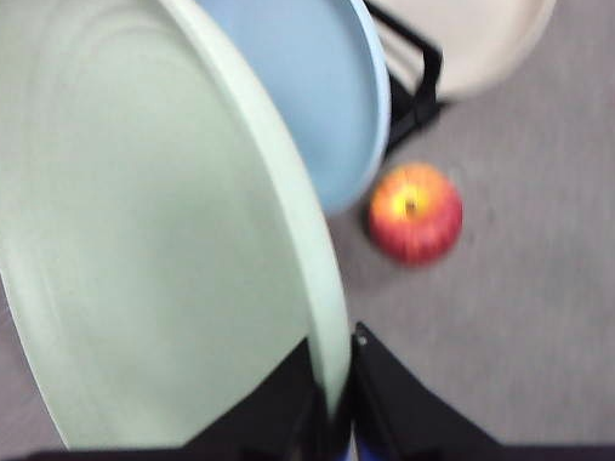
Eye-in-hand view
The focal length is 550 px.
(1) Please verify whether the lens is less than 70 cm from the apple seen at [415, 212].
Solution: yep
(2) How far back from the lens is the plate seen at [151, 231] in centimetres? No need to be exact.
Solution: 17 cm
(3) Could you work out the distance between the apple seen at [415, 212] and the plate seen at [151, 231] in centimetres? No need to be exact.
Solution: 24 cm
(4) Length of the straight line joining pixel [120, 193] and pixel [69, 61] in centimetres? No need to be exact.
Solution: 4 cm
(5) Where along the depth axis is pixel [386, 334], counting from the camera in centimetres? No need to be exact.
Solution: 41 cm
(6) How far is pixel [542, 205] located from pixel [386, 334] in centimetres? No need to be exact.
Solution: 16 cm
(7) Find the depth of pixel [288, 12]. [centimetres] No need to be exact.
Solution: 38 cm
